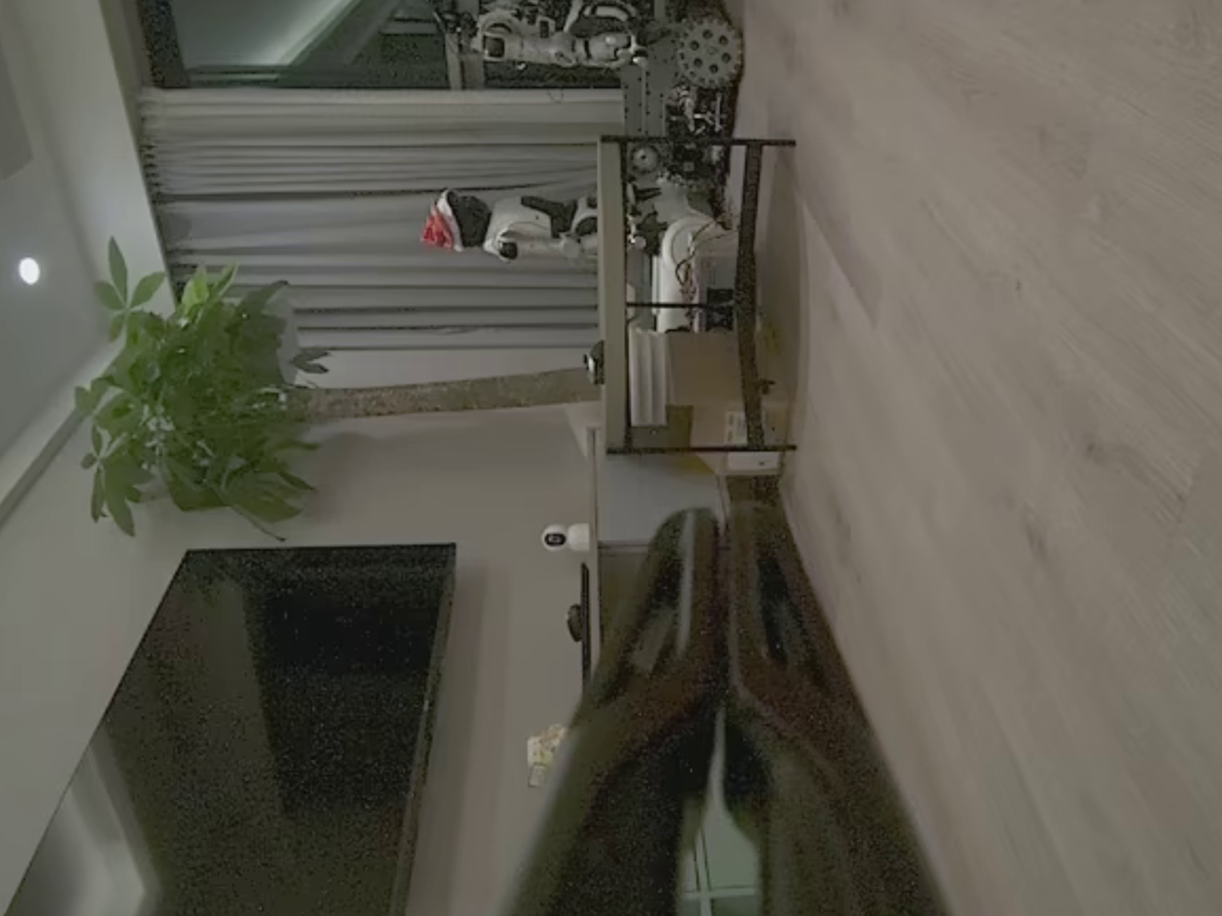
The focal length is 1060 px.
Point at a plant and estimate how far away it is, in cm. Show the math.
Location: (199, 404)
Opposite edges: (83, 385), (302, 404)
Size in pixels = √((302 - 83)² + (404 - 385)²) = 220 px
Actual size ≈ 77.1 cm
Distance = focal length × actual size / size in pixels = 1060 × 77.1 / 220 = 371.5 cm
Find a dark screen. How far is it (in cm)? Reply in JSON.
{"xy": [250, 752], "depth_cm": 250.4}
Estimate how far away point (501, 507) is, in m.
3.268
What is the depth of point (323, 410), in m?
3.458
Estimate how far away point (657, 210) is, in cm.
381.6
